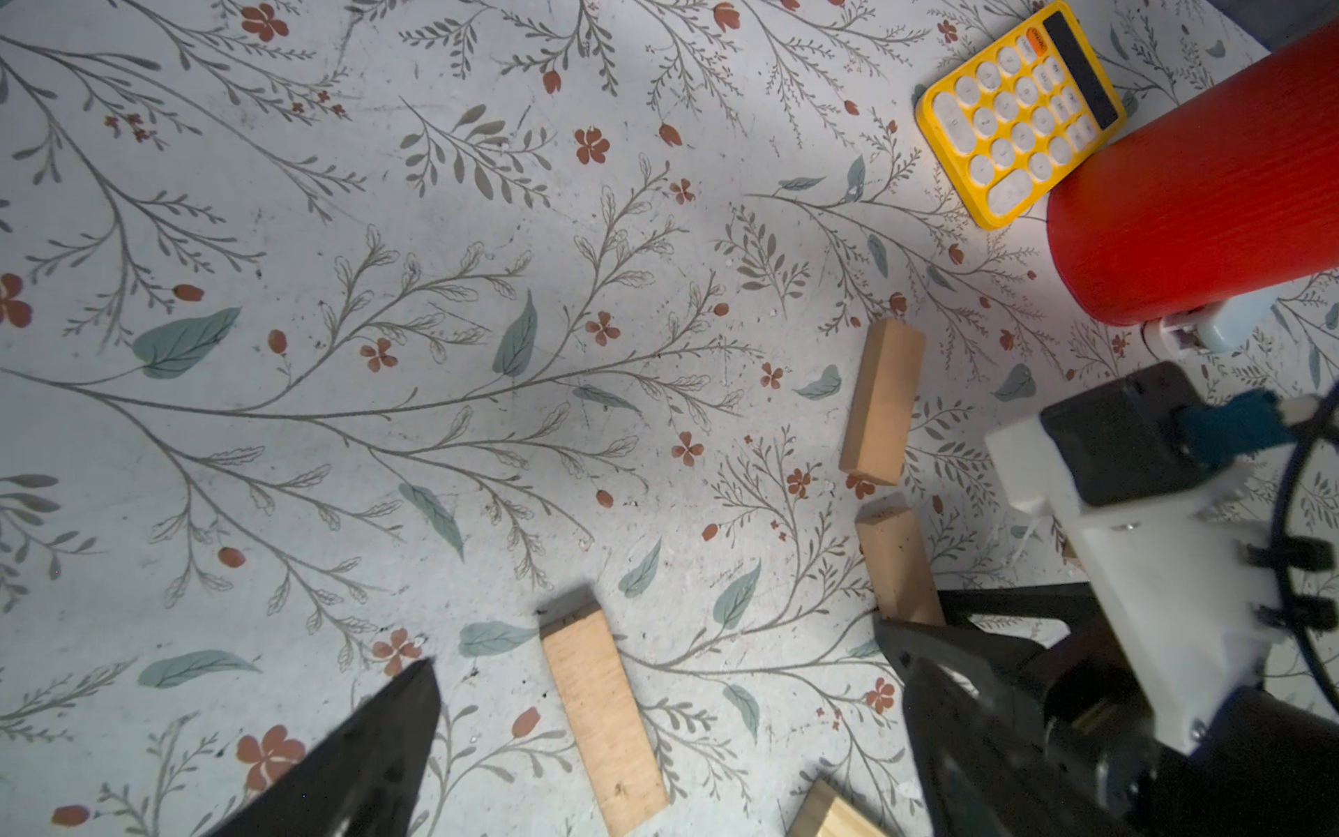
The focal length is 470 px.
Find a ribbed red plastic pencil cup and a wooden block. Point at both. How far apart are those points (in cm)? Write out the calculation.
Ribbed red plastic pencil cup: at (1197, 213), depth ~ 23.3 cm
Wooden block: at (583, 660), depth ~ 17.8 cm
Difference in the image plane ~ 34.6 cm
Depth difference = 23.3 - 17.8 = 5.5 cm
Straight-line distance = sqrt(difference in the image plane**2 + depth difference**2) = sqrt(34.6**2 + 5.5**2) = 35.0 cm
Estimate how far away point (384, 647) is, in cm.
17.2
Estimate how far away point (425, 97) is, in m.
0.20
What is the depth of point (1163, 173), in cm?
24.3
